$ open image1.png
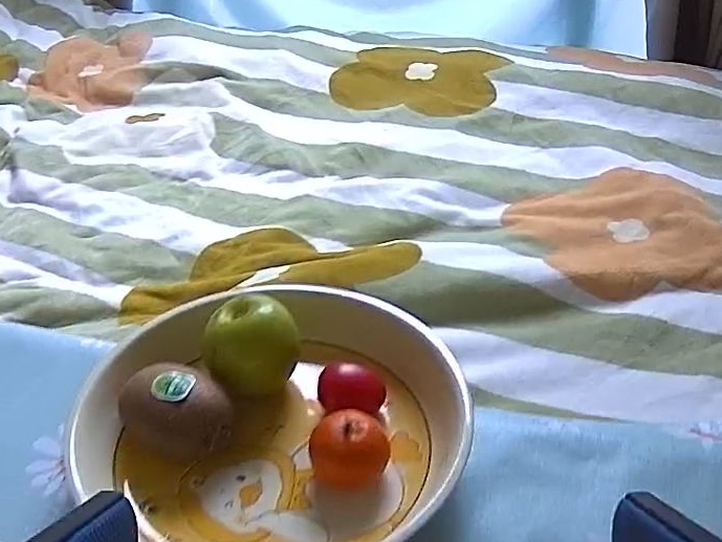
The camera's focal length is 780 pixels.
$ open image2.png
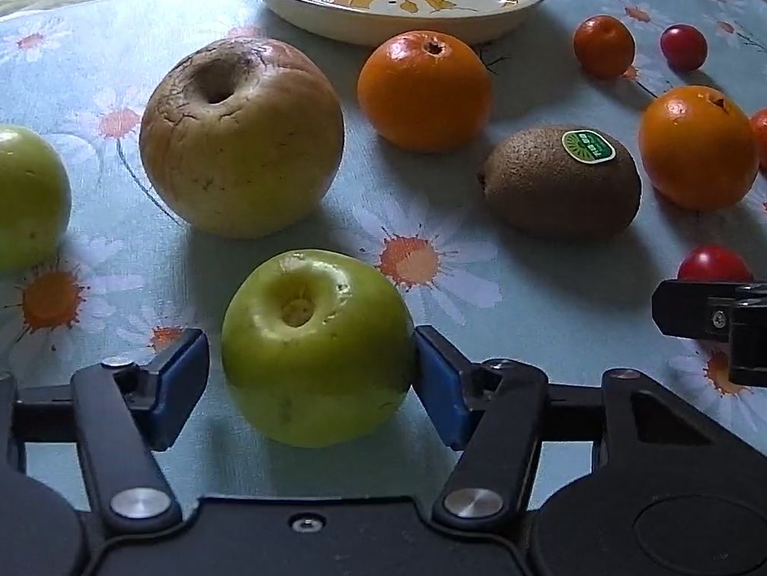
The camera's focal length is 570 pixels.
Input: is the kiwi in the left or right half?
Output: right
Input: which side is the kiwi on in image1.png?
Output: left
